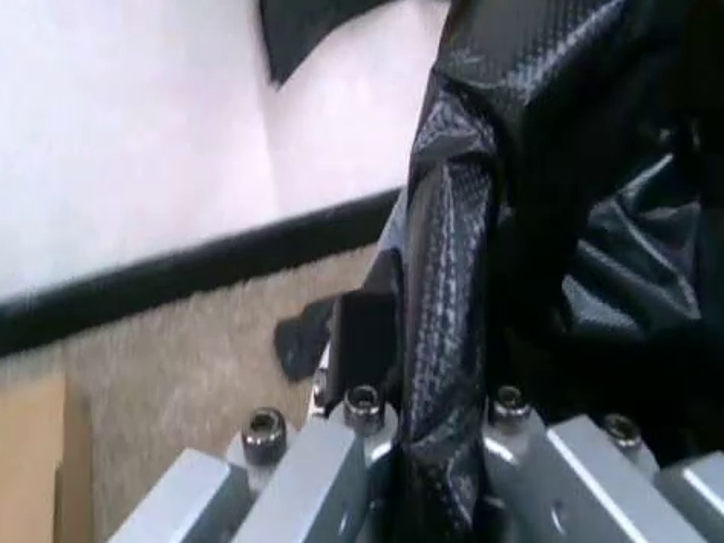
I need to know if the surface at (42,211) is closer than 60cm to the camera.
Yes
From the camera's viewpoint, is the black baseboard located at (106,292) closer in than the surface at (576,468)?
No
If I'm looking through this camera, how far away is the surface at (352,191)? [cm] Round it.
54
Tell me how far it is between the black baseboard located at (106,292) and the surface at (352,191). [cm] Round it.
26
